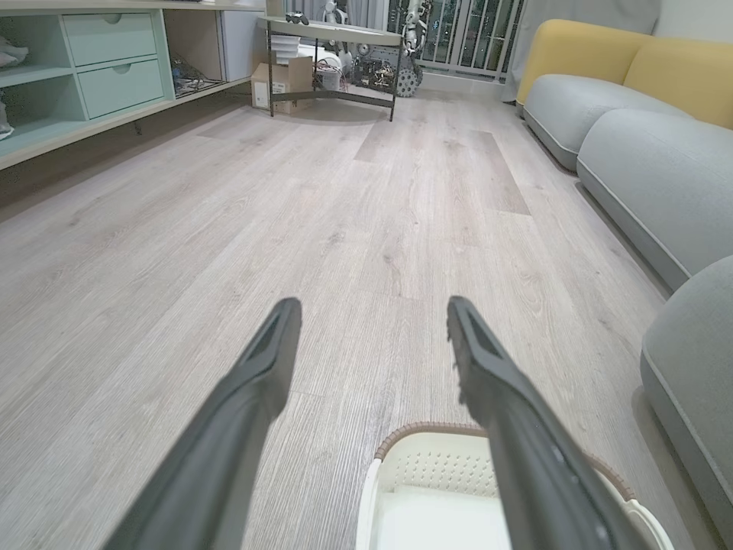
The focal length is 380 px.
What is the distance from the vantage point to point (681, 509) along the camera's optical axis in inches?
21.33

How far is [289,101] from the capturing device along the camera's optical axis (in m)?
2.223

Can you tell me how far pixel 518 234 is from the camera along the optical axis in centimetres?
122.8

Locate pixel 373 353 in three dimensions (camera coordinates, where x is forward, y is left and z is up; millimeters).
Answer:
(759, -14, -157)

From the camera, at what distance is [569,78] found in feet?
7.109

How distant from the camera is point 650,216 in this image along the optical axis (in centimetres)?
106.8

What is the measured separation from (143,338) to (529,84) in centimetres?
297.4

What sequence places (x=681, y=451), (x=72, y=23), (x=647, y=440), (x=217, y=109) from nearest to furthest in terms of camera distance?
1. (x=681, y=451)
2. (x=647, y=440)
3. (x=72, y=23)
4. (x=217, y=109)

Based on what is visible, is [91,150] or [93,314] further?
[91,150]

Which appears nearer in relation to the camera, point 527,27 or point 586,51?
point 586,51

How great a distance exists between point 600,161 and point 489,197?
47.3 centimetres

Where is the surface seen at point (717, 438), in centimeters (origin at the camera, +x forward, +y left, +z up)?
(47.1, -47.7, -22.5)

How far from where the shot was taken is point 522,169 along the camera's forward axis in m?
1.785

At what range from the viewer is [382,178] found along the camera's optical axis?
152.4cm

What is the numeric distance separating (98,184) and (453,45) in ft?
11.222

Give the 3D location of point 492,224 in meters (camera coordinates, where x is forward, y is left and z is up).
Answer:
(1.277, -0.437, 0.176)

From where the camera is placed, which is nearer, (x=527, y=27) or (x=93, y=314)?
(x=93, y=314)

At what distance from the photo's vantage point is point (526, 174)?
1751mm

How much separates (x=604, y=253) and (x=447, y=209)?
1.764 ft

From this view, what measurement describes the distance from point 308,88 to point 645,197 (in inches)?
76.59

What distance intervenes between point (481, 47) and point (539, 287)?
3.362 meters

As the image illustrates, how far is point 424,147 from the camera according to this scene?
1.925 m

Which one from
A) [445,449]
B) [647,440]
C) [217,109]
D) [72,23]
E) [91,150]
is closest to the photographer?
[445,449]
